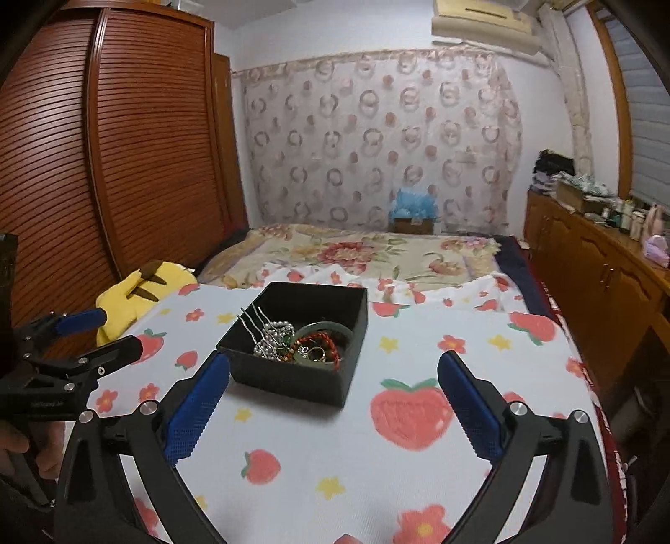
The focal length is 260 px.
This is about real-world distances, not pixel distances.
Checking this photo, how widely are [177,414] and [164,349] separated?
0.320m

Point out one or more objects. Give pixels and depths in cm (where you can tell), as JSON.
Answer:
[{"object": "silver hairpin", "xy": [248, 321], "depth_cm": 28.5}, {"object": "red cord bracelet", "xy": [325, 345]}, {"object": "brown slatted wardrobe", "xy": [105, 168]}, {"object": "black open box", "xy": [289, 379], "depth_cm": 21.9}, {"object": "yellow plush toy", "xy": [143, 289], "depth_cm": 60.9}, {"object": "pearl necklace", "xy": [272, 339]}]

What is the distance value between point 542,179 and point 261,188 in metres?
2.421

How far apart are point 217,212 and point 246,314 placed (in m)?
1.170

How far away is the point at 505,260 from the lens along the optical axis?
1013 millimetres

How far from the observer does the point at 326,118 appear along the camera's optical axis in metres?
1.770

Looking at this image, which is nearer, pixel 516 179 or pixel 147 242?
pixel 147 242

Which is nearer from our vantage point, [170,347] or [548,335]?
[548,335]

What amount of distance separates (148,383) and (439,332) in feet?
1.242

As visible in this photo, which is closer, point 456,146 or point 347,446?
point 347,446

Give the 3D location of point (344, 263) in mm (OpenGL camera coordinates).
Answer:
(46, 84, -1144)

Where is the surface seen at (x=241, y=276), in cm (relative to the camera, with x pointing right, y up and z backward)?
(-38.0, 2.4, -101.2)

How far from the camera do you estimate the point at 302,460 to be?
17.9cm

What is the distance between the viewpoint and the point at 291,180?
6.927 feet

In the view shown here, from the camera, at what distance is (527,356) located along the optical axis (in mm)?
234

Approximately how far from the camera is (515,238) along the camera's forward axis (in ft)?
3.897

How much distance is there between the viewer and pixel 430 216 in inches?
71.54

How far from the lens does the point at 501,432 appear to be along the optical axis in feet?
0.180
